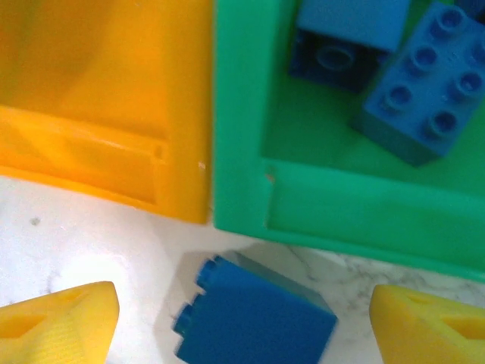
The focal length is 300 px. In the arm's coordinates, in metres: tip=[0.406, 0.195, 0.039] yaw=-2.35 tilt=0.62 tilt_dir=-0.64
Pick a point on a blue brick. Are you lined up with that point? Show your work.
Blue brick: at (258, 322)
Going straight down, the gripper lands at: (244, 299)
Offset right in the picture ≈ 0.005 m
Offset up in the picture ≈ -0.005 m
Picture right, in the arm's axes = (cos(yaw), sin(yaw)) = (cos(-2.35), sin(-2.35)) = (-0.703, -0.711)
Picture up, in the arm's axes = (-sin(yaw), cos(yaw)) = (0.711, -0.703)
Move = offset right × picture right + offset up × picture up = 0.005 × (-0.703, -0.711) + (-0.005) × (0.711, -0.703) = (-0.007, 0.000) m
Target = tip + move = (0.406, 0.195) + (-0.007, 0.000) = (0.399, 0.195) m
Length of the move = √((-0.007)² + 0.000²) = 0.007 m
Lined up (within 0.02 m)? 0.007 < 0.02, so yes
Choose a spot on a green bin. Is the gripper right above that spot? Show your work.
Green bin: at (242, 114)
Going straight down, the gripper lands at: (244, 299)
Offset right in the picture ≈ 0.004 m
Offset up in the picture ≈ 0.045 m
Picture right, in the arm's axes = (cos(yaw), sin(yaw)) = (cos(-2.35), sin(-2.35)) = (-0.703, -0.711)
Picture up, in the arm's axes = (-sin(yaw), cos(yaw)) = (0.711, -0.703)
Move = offset right × picture right + offset up × picture up = 0.004 × (-0.703, -0.711) + 0.045 × (0.711, -0.703) = (0.029, -0.034) m
Target = tip + move = (0.406, 0.195) + (0.029, -0.034) = (0.435, 0.161) m
Length of the move = √(0.029² + (-0.034)²) = 0.045 m
Lined up (within 0.02 m)? 0.045 ≥ 0.02, so no
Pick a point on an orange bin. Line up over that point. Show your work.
Orange bin: at (98, 91)
Going straight down, the gripper lands at: (244, 299)
Offset right in the picture ≈ -0.067 m
Offset up in the picture ≈ 0.082 m
Picture right, in the arm's axes = (cos(yaw), sin(yaw)) = (cos(-2.35), sin(-2.35)) = (-0.703, -0.711)
Picture up, in the arm's axes = (-sin(yaw), cos(yaw)) = (0.711, -0.703)
Move = offset right × picture right + offset up × picture up = -0.067 × (-0.703, -0.711) + 0.082 × (0.711, -0.703) = (0.105, -0.010) m
Target = tip + move = (0.406, 0.195) + (0.105, -0.010) = (0.511, 0.185) m
Length of the move = √(0.105² + (-0.010)²) = 0.105 m
Lined up before moving (within 0.02 m)? 0.105 ≥ 0.02, so no
